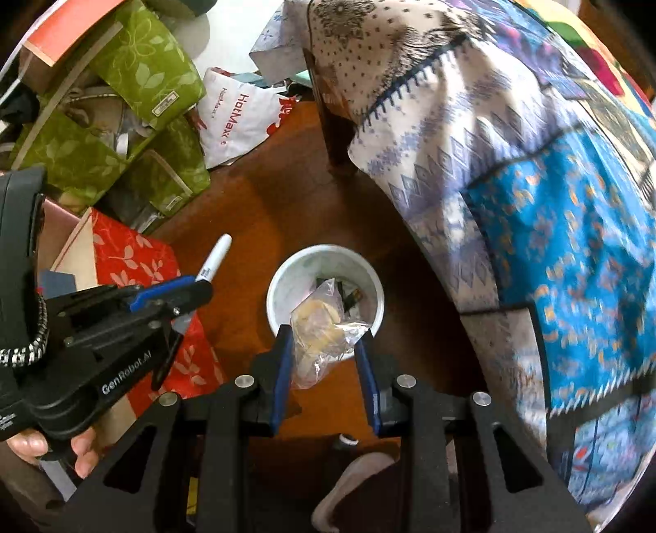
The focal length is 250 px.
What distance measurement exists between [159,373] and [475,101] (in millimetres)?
327

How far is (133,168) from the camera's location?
0.492 metres

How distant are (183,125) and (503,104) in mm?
754

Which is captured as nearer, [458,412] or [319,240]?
[458,412]

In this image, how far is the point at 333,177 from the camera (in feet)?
2.170

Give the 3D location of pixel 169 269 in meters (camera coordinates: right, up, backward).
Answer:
(-0.415, 0.005, -0.613)

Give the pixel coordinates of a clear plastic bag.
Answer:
(323, 328)

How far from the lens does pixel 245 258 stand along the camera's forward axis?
648mm

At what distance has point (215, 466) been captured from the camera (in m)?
0.042

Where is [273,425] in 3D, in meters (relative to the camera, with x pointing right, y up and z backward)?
(-0.014, -0.045, -0.063)

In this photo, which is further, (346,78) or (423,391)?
(346,78)

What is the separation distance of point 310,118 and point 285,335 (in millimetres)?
819

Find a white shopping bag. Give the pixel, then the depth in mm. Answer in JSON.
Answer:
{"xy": [242, 119], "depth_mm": 626}

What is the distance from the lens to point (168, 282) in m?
0.160

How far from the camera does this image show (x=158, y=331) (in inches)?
4.00

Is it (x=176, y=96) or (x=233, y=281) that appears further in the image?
(x=233, y=281)

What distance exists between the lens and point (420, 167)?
0.213 m

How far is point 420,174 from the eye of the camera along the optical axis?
21.6cm

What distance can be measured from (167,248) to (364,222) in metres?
0.572
